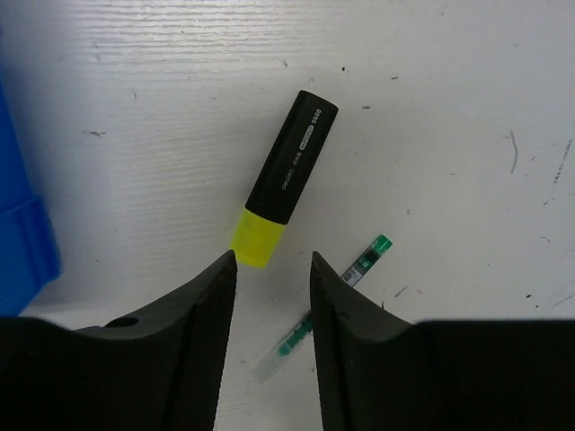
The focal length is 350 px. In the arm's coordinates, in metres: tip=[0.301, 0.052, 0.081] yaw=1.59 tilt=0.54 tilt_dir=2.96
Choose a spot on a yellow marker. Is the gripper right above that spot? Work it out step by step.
Yellow marker: at (276, 192)
Going straight down, the gripper lands at: (265, 214)
Offset right in the image ≈ 0.006 m
Offset up in the image ≈ 0.013 m
Image right, in the arm's axes = (cos(yaw), sin(yaw)) = (cos(1.59), sin(1.59)) = (-0.019, 1.000)
Image up, in the arm's axes = (-sin(yaw), cos(yaw)) = (-1.000, -0.019)
Move = offset right × image right + offset up × image up = 0.006 × (-0.019, 1.000) + 0.013 × (-1.000, -0.019) = (-0.013, 0.006) m
Target = tip + move = (0.301, 0.052) + (-0.013, 0.006) = (0.288, 0.058) m
Distance to move = √((-0.013)² + 0.006²) = 0.014 m
Lined up (within 0.02 m)? 0.014 < 0.02, so yes
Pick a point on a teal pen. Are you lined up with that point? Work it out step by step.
Teal pen: at (286, 347)
Going straight down, the gripper lands at: (265, 214)
Offset right in the image ≈ 0.014 m
Offset up in the image ≈ -0.108 m
Image right, in the arm's axes = (cos(yaw), sin(yaw)) = (cos(1.59), sin(1.59)) = (-0.019, 1.000)
Image up, in the arm's axes = (-sin(yaw), cos(yaw)) = (-1.000, -0.019)
Move = offset right × image right + offset up × image up = 0.014 × (-0.019, 1.000) + (-0.108) × (-1.000, -0.019) = (0.108, 0.016) m
Target = tip + move = (0.301, 0.052) + (0.108, 0.016) = (0.409, 0.068) m
Distance to move = √(0.108² + 0.016²) = 0.109 m
Lined up (within 0.02 m)? 0.109 ≥ 0.02, so no
